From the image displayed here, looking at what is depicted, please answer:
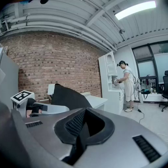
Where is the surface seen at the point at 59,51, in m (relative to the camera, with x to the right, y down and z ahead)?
(-0.596, -0.783, 0.987)

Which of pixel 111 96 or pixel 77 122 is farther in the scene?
pixel 111 96

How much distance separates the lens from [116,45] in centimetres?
192.6

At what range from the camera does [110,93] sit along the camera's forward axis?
1.37 metres

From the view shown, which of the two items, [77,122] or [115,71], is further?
[115,71]

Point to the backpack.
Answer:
(67, 96)

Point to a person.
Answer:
[126,85]

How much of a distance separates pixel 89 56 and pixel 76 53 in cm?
45.0

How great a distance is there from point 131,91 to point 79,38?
2.33 m

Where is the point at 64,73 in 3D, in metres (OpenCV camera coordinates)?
(-0.445, -0.245, 1.057)

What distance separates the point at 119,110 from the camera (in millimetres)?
1121

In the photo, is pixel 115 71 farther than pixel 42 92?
Yes

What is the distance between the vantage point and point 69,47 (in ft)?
3.71

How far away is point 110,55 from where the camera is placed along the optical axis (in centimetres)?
122.0

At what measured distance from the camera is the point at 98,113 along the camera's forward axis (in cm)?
8.0

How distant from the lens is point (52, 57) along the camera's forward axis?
0.92 metres

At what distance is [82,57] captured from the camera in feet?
4.37

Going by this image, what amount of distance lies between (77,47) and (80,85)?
43.74 inches

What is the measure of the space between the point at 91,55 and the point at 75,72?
880 millimetres
